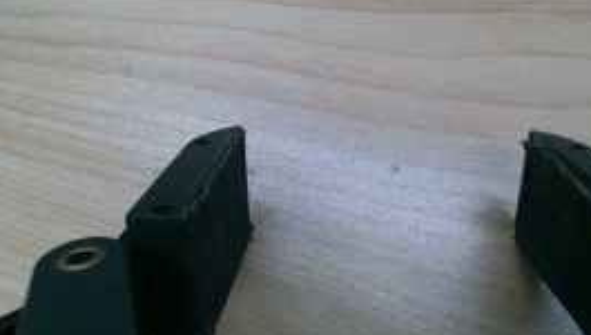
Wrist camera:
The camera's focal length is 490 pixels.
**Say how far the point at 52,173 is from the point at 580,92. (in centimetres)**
Roughly 13.1 cm.

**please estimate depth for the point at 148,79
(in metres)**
Somewhere near 0.130 m.

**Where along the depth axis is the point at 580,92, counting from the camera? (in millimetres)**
Looks like 117 mm.

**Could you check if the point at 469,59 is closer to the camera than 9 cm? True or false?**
false

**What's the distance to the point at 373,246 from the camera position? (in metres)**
Maybe 0.104 m.

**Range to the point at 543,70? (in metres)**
It's roughly 0.121 m from the lens.

